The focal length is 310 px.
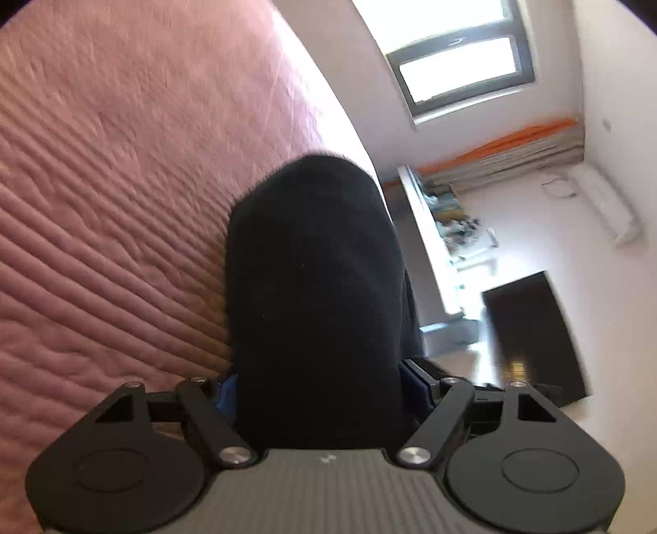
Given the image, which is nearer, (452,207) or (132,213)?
(132,213)

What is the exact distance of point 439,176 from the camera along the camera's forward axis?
2.515 m

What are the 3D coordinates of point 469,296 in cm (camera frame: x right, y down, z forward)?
(108.6, 3.2, 225.5)

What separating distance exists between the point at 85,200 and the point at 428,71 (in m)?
2.544

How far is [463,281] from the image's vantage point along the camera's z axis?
233.2 centimetres

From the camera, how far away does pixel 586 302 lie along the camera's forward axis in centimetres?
172.8

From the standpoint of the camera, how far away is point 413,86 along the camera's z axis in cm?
195.8

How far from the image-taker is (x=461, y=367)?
2.050 metres

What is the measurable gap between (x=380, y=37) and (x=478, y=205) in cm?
169.1

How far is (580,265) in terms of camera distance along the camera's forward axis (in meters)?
1.846

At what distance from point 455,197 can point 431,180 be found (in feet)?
0.880

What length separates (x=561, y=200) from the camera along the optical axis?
6.931 feet

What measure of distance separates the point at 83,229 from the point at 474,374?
2279mm

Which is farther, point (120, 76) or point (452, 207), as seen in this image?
point (452, 207)

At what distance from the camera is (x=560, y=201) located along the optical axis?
2113 mm

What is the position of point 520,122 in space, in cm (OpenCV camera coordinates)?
(167.8, -150.4, 205.3)

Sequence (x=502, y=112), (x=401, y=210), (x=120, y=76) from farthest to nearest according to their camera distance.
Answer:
(x=401, y=210) → (x=502, y=112) → (x=120, y=76)

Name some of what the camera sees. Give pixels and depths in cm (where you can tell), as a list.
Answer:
- pink quilted bedspread [122,185]
- cluttered shelf [451,222]: 255.0 cm
- dark flat panel [534,336]: 180.9 cm
- bright window [456,61]
